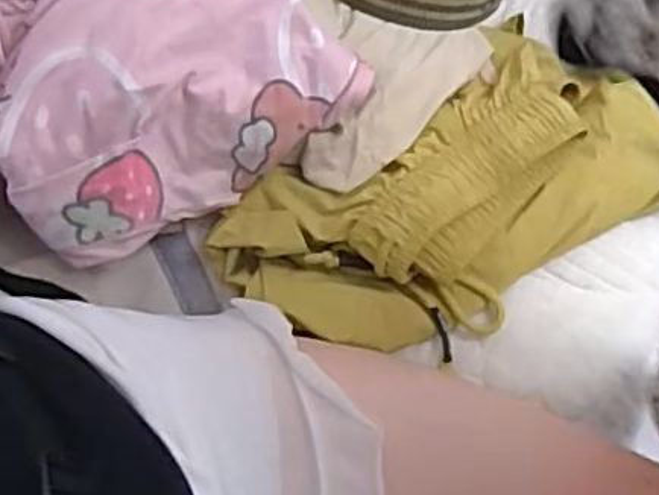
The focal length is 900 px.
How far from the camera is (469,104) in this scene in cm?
62.3

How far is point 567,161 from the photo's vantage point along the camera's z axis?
59.5cm

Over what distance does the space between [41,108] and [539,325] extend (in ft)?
1.14

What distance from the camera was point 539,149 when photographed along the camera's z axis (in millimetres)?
591

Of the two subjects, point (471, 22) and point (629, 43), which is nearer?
point (629, 43)

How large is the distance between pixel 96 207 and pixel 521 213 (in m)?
0.27

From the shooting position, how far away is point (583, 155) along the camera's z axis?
1.959 ft

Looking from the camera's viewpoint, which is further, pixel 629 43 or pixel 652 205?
pixel 652 205

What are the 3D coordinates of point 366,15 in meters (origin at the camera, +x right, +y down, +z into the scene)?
(0.027, -0.164, 0.637)

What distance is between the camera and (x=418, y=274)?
0.59 meters

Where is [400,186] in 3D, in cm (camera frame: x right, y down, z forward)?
(4.6, -4.0, 58.5)

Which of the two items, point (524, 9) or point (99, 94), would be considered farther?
point (524, 9)

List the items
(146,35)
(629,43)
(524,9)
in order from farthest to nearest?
(524,9)
(146,35)
(629,43)

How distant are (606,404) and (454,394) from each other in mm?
135

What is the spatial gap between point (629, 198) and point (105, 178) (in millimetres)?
342

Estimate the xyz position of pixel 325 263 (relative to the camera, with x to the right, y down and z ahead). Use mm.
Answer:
(-2, 10, 592)

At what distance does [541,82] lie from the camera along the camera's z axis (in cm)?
61.5

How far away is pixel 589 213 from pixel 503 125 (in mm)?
82

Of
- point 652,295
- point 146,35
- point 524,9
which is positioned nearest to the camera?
point 146,35

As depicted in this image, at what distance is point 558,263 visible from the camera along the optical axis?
605 millimetres

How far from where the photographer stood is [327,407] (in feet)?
1.64

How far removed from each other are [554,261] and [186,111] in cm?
26.3

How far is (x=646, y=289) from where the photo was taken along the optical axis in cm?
62.0
